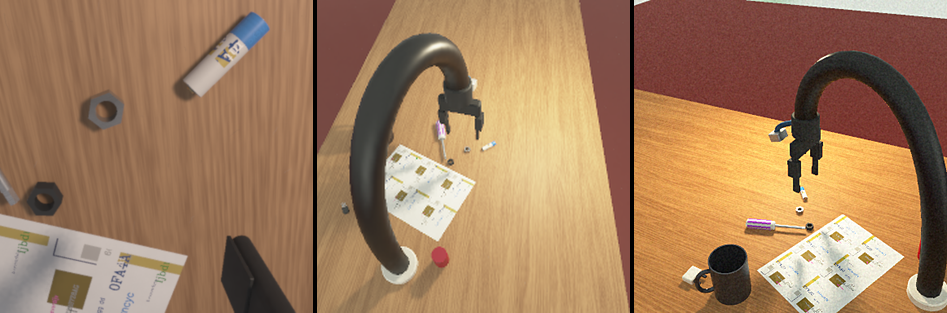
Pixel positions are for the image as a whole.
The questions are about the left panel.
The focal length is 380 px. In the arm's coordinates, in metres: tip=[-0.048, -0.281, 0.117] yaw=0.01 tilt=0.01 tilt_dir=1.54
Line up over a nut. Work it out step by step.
Nut: at (111, 119)
Going straight down, the gripper lands at: (104, 144)
Gap right in the image ≈ 0.004 m
Gap up in the image ≈ 0.018 m
Image right, in the arm's axes = (cos(yaw), sin(yaw)) = (cos(0.01), sin(0.01)) = (1.000, 0.010)
Image up, in the arm's axes = (-sin(yaw), cos(yaw)) = (-0.010, 1.000)
Move = gap right · image right + gap up · image up = 0.004 · (1.000, 0.010) + 0.018 · (-0.010, 1.000) = (0.004, 0.018) m
Goal = tip + move = (-0.048, -0.281) + (0.004, 0.018) = (-0.044, -0.263) m
Distance to move = √(0.004² + 0.018²) = 0.018 m
Lined up to begin with (within 0.02 m)? 0.018 < 0.02, so yes
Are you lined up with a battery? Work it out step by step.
Battery: at (226, 54)
Going straight down, the gripper lands at: (104, 144)
Gap right in the image ≈ 0.066 m
Gap up in the image ≈ 0.056 m
Image right, in the arm's axes = (cos(yaw), sin(yaw)) = (cos(0.01), sin(0.01)) = (1.000, 0.010)
Image up, in the arm's axes = (-sin(yaw), cos(yaw)) = (-0.010, 1.000)
Move = gap right · image right + gap up · image up = 0.066 · (1.000, 0.010) + 0.056 · (-0.010, 1.000) = (0.065, 0.057) m
Goal = tip + move = (-0.048, -0.281) + (0.065, 0.057) = (0.017, -0.224) m
Distance to move = √(0.065² + 0.057²) = 0.086 m
Lined up (within 0.02 m)? 0.086 ≥ 0.02, so no
